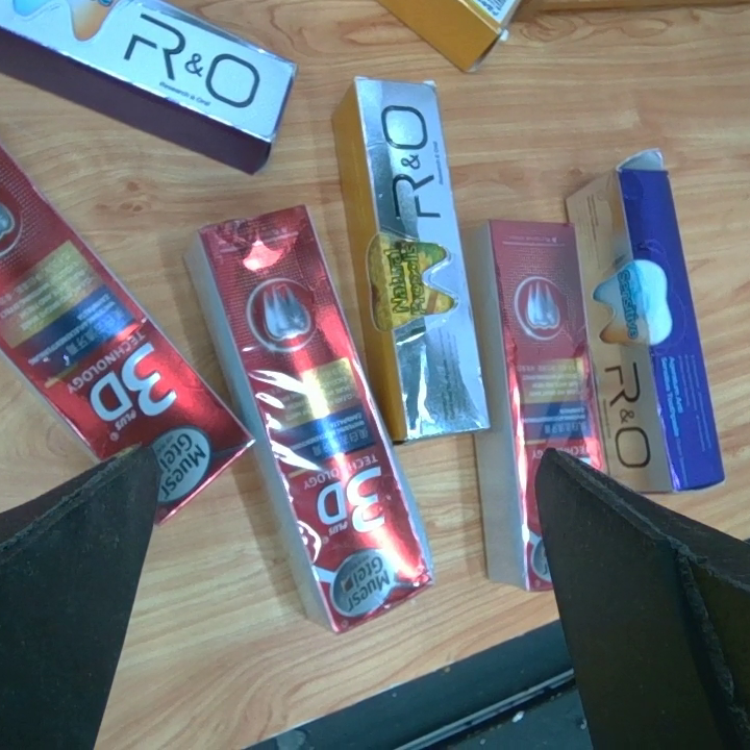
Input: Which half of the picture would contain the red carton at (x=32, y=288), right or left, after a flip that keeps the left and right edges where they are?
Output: left
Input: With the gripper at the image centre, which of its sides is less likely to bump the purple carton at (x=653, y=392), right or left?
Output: left
